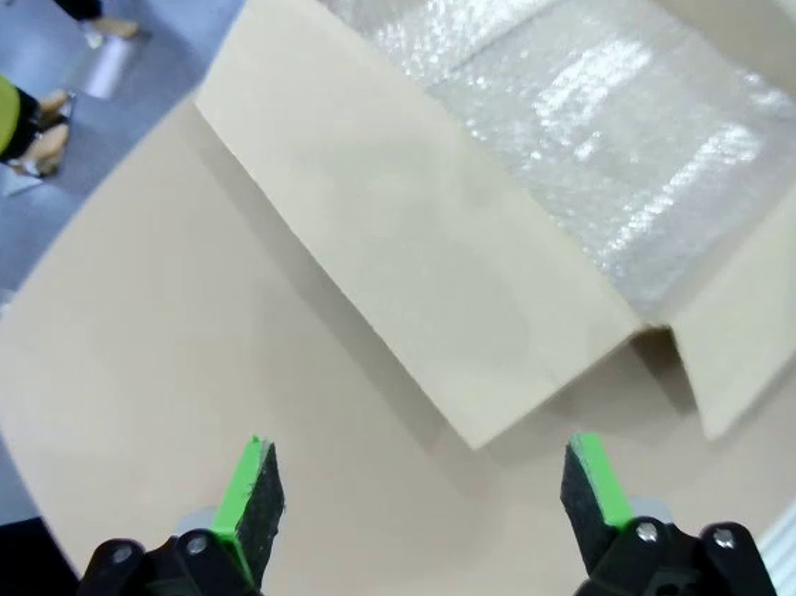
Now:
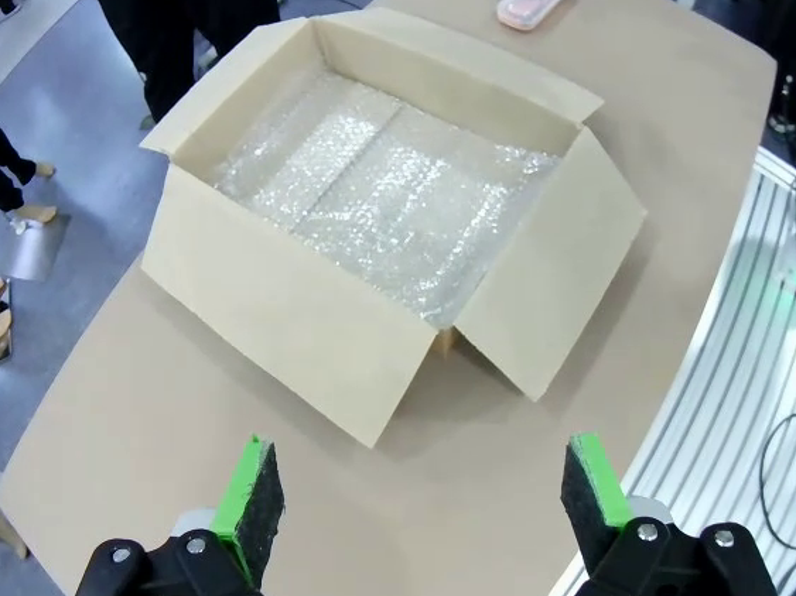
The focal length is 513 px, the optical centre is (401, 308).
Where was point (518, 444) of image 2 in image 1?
[659, 480]
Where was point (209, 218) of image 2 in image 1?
[307, 46]
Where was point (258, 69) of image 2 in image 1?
out of view
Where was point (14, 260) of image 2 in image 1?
[84, 74]
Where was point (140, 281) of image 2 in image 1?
[191, 120]
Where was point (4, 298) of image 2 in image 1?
[65, 113]
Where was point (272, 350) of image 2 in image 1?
[361, 268]
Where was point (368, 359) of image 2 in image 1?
[514, 329]
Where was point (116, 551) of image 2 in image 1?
on the gripper
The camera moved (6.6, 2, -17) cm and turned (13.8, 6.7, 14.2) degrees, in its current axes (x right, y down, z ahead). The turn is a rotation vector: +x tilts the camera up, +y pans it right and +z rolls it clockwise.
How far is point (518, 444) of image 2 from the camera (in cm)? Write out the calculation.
In image 1: (659, 480)
Lens distortion: too large to triangulate
Estimated depth ≈ 47.2 cm
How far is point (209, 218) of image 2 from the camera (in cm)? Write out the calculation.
In image 1: (307, 46)
Lens distortion: too large to triangulate
Estimated depth ≈ 48.3 cm
